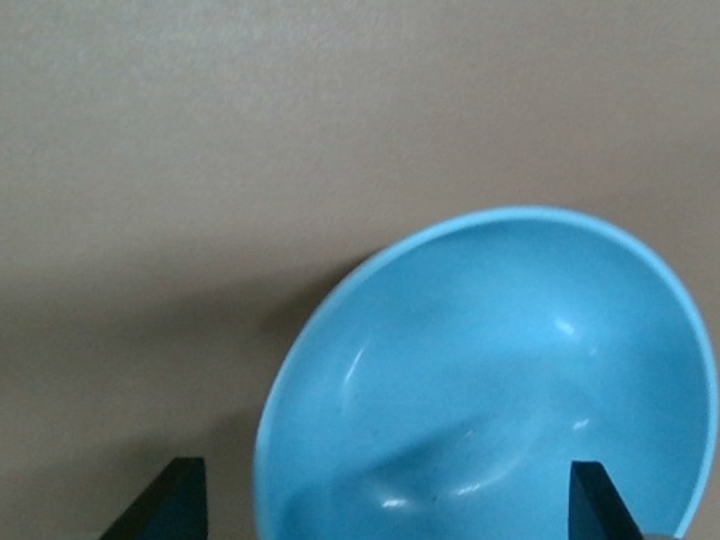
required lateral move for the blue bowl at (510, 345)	Right.
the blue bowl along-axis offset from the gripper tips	0.047 m.
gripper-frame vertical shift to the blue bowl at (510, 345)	0.023 m up.
